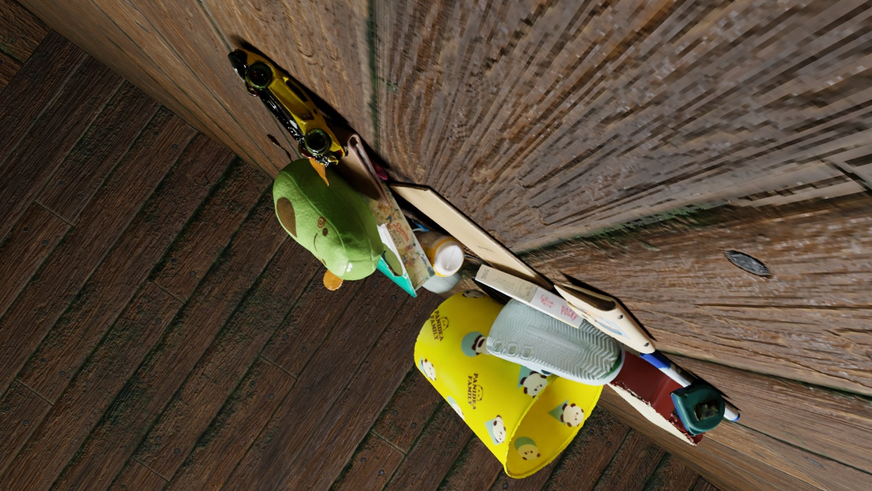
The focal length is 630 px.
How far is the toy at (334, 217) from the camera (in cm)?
78.0
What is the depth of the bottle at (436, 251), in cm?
95.2
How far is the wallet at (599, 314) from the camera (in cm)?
68.7
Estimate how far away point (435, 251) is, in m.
1.03
